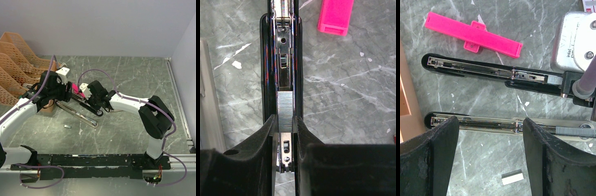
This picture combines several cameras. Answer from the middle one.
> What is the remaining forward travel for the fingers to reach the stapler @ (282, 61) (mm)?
29 millimetres or so.
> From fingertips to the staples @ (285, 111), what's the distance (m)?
About 0.008 metres.
